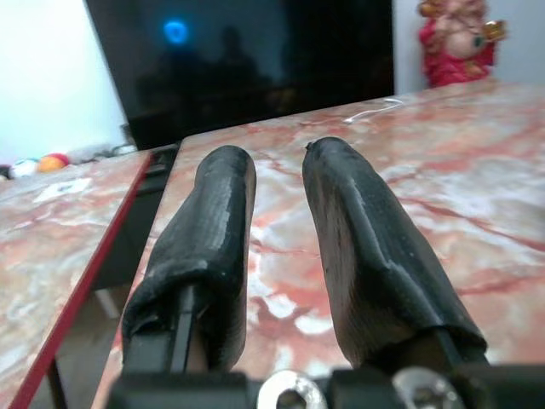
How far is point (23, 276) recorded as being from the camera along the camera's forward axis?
1.380ft

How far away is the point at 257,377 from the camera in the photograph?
241mm

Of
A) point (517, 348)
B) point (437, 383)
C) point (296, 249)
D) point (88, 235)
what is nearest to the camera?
point (437, 383)

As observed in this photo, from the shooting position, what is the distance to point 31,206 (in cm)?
66.4

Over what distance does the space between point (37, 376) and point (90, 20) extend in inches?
39.36

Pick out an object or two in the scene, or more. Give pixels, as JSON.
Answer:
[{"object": "red figurine", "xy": [451, 38]}]

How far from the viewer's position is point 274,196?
48.2 cm

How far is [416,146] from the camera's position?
1.873 feet

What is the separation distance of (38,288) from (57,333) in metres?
0.092

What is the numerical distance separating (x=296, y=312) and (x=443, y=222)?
19.1 cm

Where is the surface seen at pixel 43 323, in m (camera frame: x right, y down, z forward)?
(-0.222, 0.119, 0.337)

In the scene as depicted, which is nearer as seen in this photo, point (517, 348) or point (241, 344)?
point (241, 344)

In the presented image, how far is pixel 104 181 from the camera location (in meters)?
0.766

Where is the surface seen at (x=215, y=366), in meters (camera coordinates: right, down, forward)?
(-0.012, 0.036, 0.075)

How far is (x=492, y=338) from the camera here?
239 mm

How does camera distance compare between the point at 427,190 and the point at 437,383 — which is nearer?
the point at 437,383

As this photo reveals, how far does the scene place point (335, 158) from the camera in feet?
0.273

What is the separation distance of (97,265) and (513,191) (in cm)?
52.1
